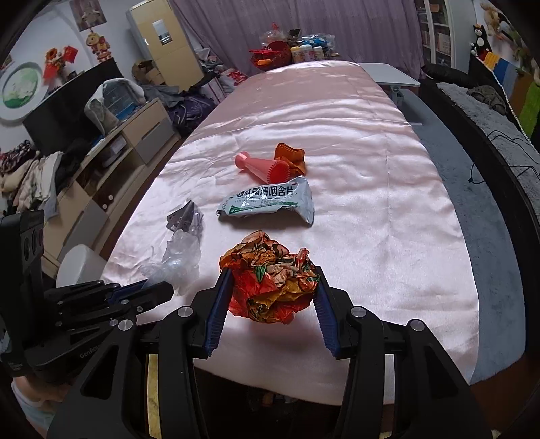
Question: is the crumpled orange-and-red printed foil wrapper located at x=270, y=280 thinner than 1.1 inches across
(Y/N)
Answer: N.

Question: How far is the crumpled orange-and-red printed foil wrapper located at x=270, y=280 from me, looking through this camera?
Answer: The crumpled orange-and-red printed foil wrapper located at x=270, y=280 sits about 0.099 meters away.

